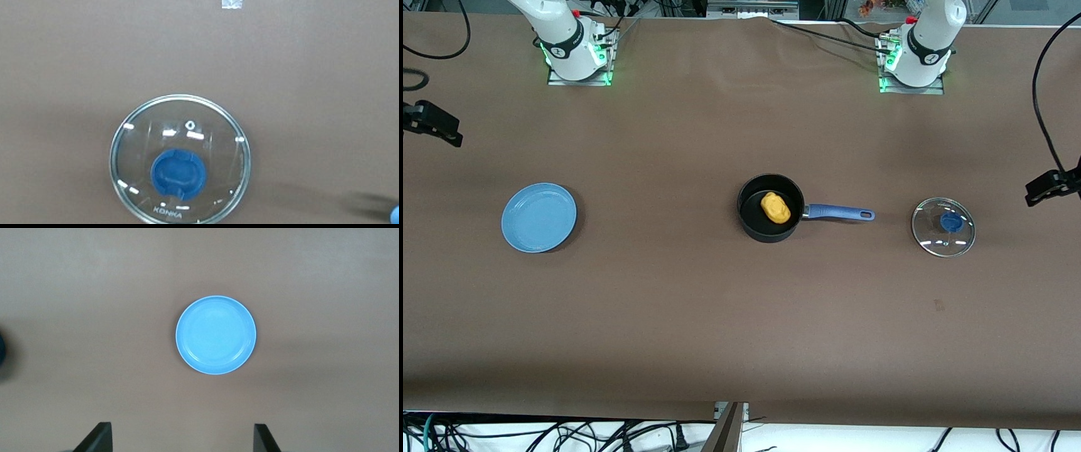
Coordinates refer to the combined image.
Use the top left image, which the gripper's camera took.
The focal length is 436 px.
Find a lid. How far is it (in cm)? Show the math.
Pixel: (182, 161)
Edge pixels: (131, 114), (229, 211)
Apparent span = sqrt((229 - 131)^2 + (211 - 114)^2) = 138 px
Real span: about 17.0 cm
Depth = focal length * real span / apparent span = 436 * 17.0 / 138 = 53.7 cm
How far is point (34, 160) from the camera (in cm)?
54.4
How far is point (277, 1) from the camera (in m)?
0.505
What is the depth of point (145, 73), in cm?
52.4
